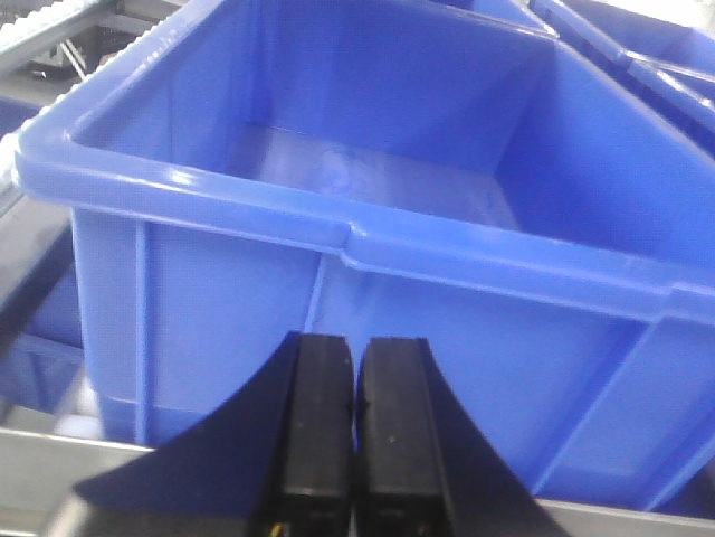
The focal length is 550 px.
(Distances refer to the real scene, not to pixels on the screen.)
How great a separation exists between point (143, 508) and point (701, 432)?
11.82 inches

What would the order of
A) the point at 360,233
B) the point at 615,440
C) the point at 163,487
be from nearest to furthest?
the point at 163,487, the point at 360,233, the point at 615,440

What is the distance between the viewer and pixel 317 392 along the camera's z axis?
96 mm

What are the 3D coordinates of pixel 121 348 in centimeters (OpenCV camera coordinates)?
(-9.9, 4.7, 24.7)

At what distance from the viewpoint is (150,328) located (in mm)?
235

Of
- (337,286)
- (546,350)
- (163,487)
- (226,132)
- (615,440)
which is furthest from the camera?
(226,132)

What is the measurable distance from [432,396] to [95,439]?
25.1cm

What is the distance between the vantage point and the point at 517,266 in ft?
0.646

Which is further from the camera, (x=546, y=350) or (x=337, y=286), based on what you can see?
(x=546, y=350)

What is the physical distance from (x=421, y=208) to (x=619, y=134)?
198 millimetres

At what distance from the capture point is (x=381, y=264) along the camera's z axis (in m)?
0.197

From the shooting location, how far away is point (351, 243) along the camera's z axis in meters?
0.194

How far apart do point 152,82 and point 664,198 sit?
0.326 meters

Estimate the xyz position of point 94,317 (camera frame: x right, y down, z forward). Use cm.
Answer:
(-10.6, 3.1, 23.6)

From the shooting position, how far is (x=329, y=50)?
0.603 metres

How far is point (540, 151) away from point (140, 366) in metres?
0.460

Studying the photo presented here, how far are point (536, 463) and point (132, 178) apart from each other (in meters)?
0.245

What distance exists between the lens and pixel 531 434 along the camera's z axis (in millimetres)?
280

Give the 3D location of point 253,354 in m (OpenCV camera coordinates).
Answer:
(-0.041, 0.049, 0.247)

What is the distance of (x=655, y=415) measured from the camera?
10.76 inches

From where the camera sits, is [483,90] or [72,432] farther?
[483,90]

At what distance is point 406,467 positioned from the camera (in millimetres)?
78

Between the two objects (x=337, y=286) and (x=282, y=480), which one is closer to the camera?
(x=282, y=480)
